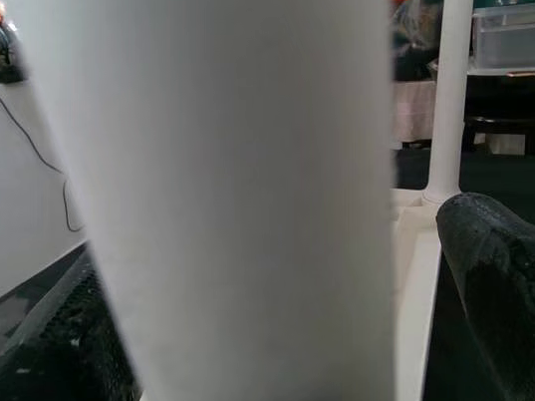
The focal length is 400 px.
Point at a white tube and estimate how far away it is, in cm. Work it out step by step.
Position in the image: (442, 187)
Endpoints: (440, 67), (466, 70)
Size in the image = √((466 - 440)² + (70 - 67)²) = 26 px
True size ≈ 3.0 cm
Depth = focal length · true size / size in the image = 400 · 3.0 / 26 = 46.2 cm
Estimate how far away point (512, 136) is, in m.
0.898
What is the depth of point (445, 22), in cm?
43.7
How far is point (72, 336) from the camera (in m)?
0.061
